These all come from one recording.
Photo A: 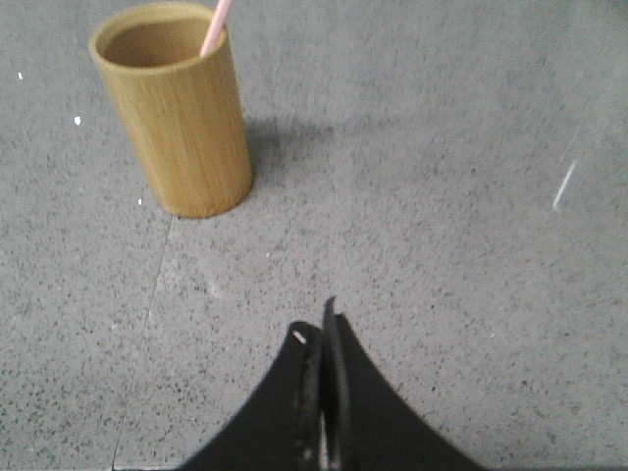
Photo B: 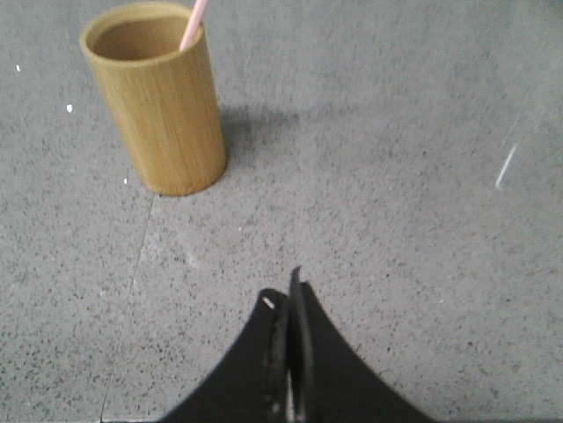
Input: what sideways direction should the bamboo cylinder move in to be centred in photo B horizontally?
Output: Right
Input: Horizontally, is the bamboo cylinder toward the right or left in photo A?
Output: Left
